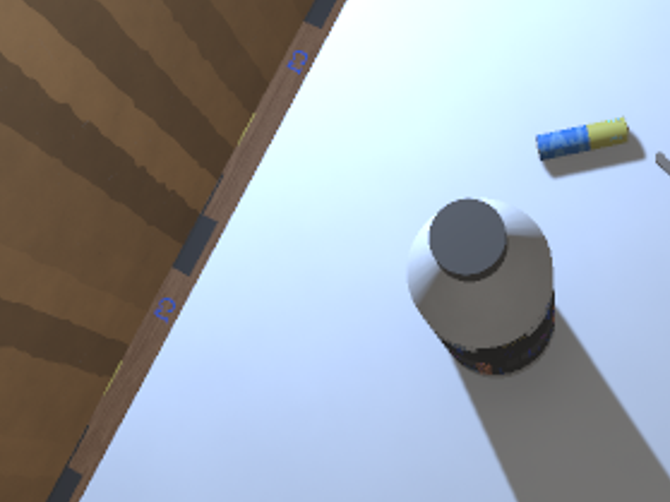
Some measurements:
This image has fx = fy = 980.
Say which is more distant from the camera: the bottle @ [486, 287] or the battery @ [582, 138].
the battery
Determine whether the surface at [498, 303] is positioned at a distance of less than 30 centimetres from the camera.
nope
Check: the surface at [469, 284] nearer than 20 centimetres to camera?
nope
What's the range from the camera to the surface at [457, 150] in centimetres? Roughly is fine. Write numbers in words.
fifty-eight centimetres
